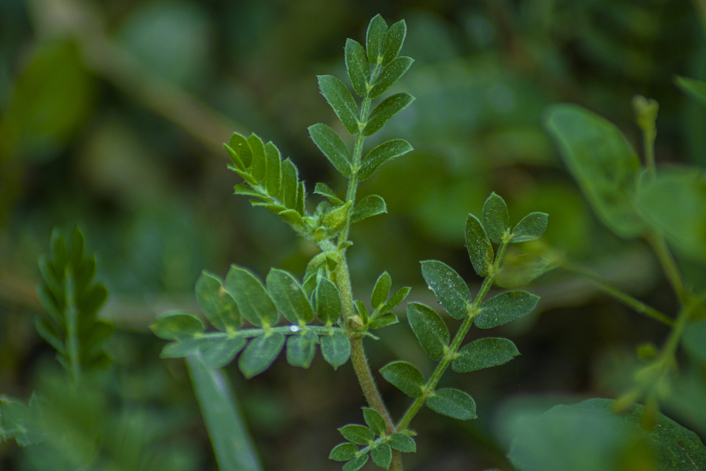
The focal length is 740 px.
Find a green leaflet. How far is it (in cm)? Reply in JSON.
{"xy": [599, 164], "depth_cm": 11.7}
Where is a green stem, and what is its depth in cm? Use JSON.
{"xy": [455, 341], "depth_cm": 8.9}
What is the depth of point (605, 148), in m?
0.118
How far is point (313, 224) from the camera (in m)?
0.089
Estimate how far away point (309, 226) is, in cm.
8.9
